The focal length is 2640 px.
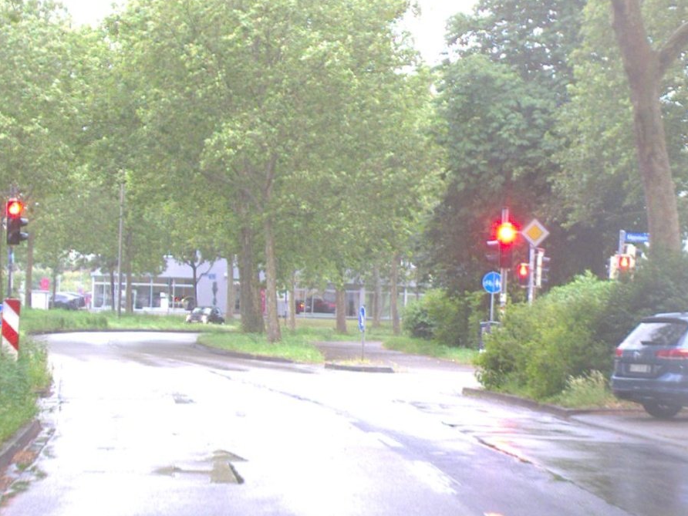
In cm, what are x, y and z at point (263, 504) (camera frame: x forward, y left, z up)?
(1847, 56, -172)

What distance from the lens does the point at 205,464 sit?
74.2 feet

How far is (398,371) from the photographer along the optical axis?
203 feet

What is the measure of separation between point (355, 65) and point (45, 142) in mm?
9716

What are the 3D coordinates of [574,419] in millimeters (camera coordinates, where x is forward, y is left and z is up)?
(35856, -3129, -2188)

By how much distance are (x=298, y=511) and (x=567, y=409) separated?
69.4ft

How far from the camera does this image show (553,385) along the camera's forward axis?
40184mm

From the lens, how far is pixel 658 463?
35.3 m

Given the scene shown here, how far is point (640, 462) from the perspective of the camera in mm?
35286

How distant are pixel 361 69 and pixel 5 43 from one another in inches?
423

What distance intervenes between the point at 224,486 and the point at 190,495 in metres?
0.91

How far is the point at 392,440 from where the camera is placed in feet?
87.2

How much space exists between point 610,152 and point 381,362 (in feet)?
62.6

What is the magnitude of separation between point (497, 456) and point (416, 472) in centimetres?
315

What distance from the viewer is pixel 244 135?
80.0 meters

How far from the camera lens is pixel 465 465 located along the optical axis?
23.0m

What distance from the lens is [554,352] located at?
1582 inches

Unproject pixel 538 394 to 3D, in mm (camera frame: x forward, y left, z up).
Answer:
(42880, -3162, -2200)
